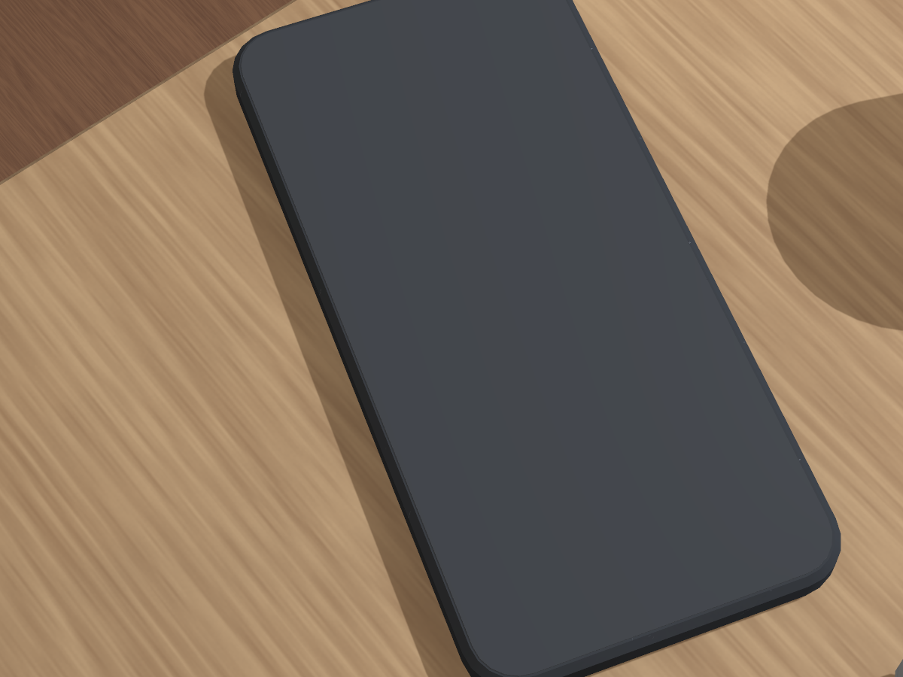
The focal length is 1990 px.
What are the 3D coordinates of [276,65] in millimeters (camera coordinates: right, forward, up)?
(-37, 426, 58)

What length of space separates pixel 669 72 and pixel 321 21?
0.252 ft

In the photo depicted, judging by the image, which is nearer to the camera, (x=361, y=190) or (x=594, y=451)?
(x=594, y=451)

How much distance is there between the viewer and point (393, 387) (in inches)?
15.37

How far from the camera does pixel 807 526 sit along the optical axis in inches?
14.84

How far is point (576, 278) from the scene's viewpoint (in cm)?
40.2

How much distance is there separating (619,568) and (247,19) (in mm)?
1290

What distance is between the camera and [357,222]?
40.8cm

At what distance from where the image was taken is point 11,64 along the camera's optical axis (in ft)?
5.212

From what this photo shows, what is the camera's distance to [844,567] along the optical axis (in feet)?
1.253

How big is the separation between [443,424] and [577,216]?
0.180ft

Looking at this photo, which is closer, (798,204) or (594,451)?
(594,451)

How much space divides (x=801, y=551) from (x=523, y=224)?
8.8 cm

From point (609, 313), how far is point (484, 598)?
66 millimetres

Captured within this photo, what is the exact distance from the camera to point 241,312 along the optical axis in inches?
16.04

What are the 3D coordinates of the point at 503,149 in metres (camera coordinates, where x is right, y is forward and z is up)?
(0.011, 0.417, 0.040)

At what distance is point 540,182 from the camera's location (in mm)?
413

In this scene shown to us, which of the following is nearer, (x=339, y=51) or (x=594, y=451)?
(x=594, y=451)

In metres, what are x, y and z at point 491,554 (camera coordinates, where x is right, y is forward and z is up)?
(0.008, 0.374, -0.040)

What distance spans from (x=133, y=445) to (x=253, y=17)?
1.255 metres

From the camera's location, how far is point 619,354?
1.293 ft
